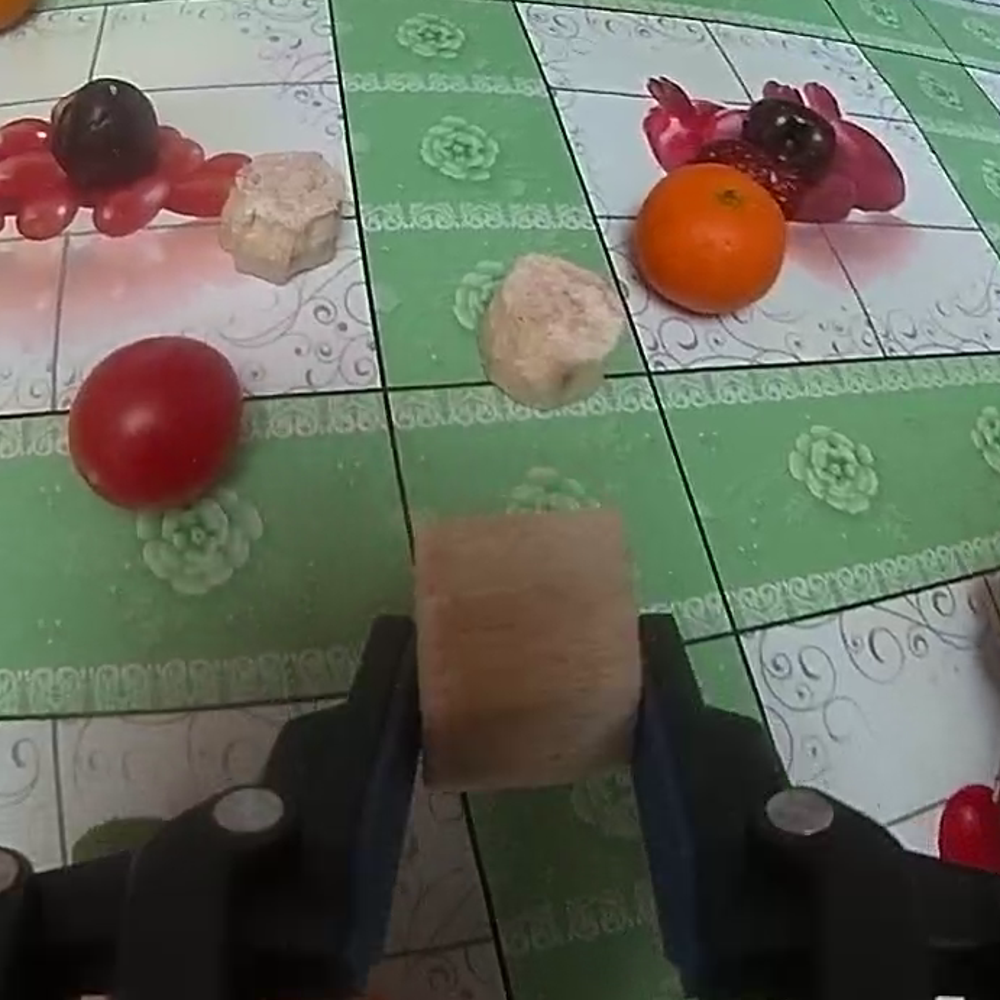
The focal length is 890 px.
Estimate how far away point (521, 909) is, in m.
0.13
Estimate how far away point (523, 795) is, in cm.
14.1
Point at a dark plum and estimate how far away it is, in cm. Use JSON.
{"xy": [107, 135], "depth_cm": 17.4}
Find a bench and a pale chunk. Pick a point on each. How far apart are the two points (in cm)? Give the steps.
Bench: pixel (824, 486), depth ≈ 18.8 cm
Pale chunk: pixel (552, 330), depth ≈ 17.6 cm
Offset in the image plane ≈ 6.9 cm
Depth offset = 18.8 − 17.6 = 1.2 cm
Distance = √(offset in the image plane² + depth offset²) = √(6.9² + 1.2²) = 7.0 cm
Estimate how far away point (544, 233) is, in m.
0.21
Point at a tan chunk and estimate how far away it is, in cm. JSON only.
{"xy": [527, 646], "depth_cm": 10.1}
